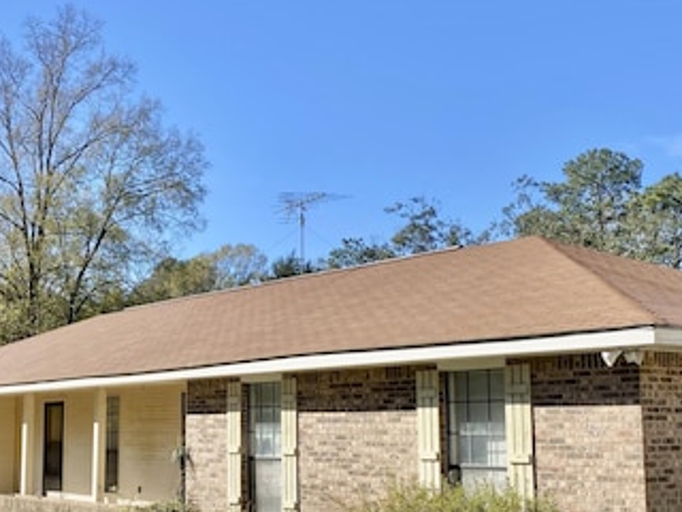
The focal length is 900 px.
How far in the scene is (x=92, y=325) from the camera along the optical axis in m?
24.4

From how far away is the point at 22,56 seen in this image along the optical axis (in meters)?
38.7

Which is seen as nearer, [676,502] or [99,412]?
[676,502]

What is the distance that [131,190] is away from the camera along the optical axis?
38712 mm

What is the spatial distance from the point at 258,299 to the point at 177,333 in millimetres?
1927

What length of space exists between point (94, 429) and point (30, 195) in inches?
887

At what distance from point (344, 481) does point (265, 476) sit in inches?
69.7

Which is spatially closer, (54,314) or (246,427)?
(246,427)

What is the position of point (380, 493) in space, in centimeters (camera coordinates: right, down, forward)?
(51, 313, 1183)

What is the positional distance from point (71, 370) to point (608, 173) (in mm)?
36769

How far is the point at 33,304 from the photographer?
37.3 m

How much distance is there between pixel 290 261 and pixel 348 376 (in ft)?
122

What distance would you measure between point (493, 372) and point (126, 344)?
10.2 meters

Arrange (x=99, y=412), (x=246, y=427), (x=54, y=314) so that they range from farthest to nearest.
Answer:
(x=54, y=314)
(x=99, y=412)
(x=246, y=427)

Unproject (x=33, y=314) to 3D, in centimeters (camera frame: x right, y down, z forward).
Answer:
(-1311, 247, 3705)

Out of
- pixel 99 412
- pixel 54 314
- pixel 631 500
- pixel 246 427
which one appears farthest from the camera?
pixel 54 314

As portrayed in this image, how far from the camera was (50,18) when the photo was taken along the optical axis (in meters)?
39.0

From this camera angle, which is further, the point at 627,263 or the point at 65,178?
the point at 65,178

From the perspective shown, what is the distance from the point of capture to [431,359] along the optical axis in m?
11.0

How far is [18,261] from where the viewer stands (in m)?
37.9

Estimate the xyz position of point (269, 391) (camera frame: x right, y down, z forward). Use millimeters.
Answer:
(-1113, 2095, 13806)

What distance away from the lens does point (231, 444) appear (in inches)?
551

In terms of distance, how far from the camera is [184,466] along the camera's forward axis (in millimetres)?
14960
